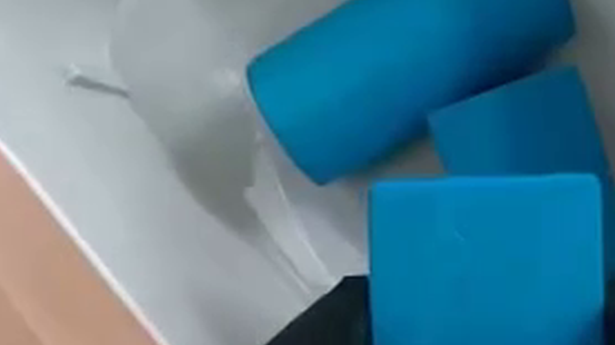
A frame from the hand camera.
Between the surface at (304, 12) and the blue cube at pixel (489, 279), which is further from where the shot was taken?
The surface at (304, 12).
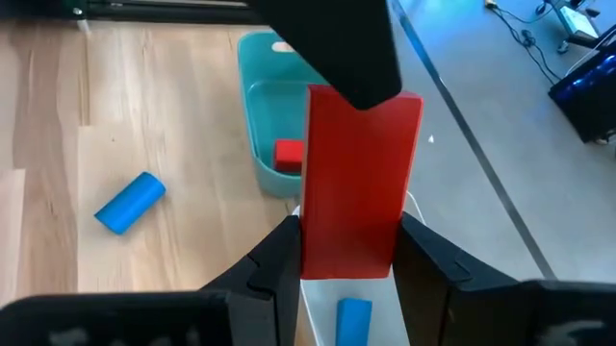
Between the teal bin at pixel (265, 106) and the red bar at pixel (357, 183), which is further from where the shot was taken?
The teal bin.
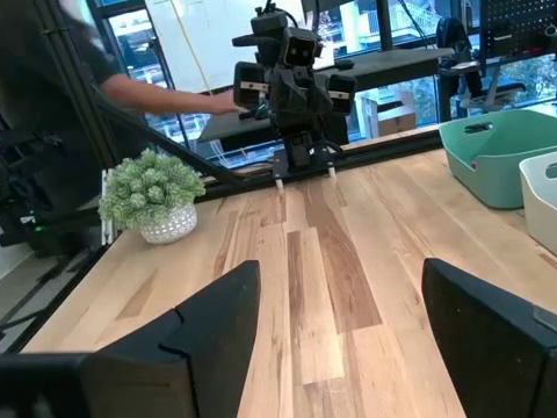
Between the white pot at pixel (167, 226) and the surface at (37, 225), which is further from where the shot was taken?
The surface at (37, 225).
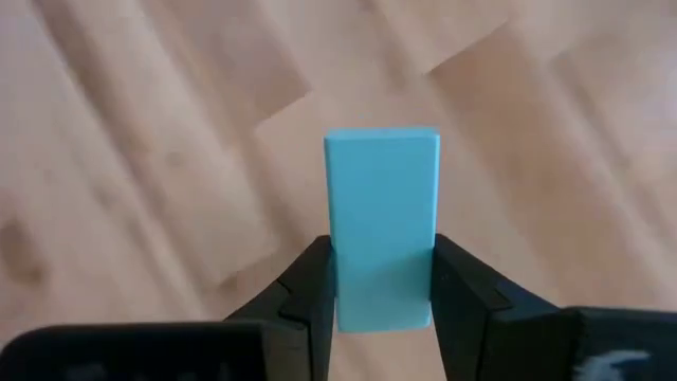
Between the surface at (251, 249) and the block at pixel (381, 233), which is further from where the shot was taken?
The surface at (251, 249).
